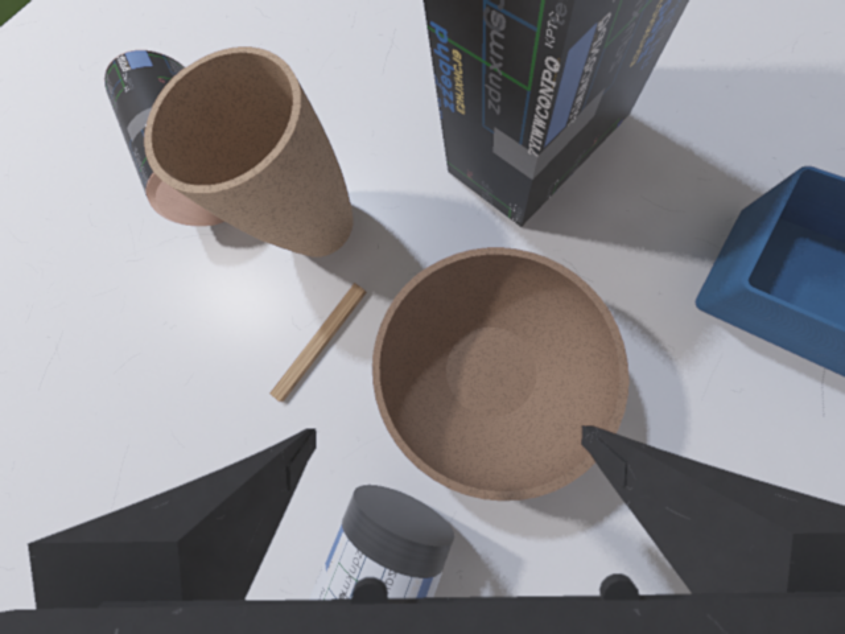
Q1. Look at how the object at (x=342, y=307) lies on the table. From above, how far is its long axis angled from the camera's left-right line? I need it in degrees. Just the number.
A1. 53

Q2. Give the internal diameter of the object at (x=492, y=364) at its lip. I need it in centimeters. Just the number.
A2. 12.2

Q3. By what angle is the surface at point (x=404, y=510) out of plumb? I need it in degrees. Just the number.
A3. 0

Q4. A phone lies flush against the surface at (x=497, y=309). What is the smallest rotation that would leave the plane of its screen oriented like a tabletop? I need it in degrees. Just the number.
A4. 38

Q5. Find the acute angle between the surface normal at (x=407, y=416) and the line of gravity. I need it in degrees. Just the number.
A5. 62

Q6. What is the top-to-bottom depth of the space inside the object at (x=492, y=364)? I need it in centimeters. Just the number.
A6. 4.5

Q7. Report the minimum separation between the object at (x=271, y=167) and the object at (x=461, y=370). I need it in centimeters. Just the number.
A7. 6.6

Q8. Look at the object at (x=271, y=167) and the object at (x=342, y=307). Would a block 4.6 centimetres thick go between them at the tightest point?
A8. no

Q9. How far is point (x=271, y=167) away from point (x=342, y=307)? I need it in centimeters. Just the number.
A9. 11.0

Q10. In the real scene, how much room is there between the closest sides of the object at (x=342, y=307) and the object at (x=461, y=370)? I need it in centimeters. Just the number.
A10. 4.8

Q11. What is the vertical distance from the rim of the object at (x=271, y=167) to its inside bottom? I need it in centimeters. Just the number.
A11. 10.8

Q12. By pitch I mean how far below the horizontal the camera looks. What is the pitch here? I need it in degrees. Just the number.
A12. 74

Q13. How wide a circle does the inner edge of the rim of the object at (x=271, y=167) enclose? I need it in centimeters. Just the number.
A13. 7.5

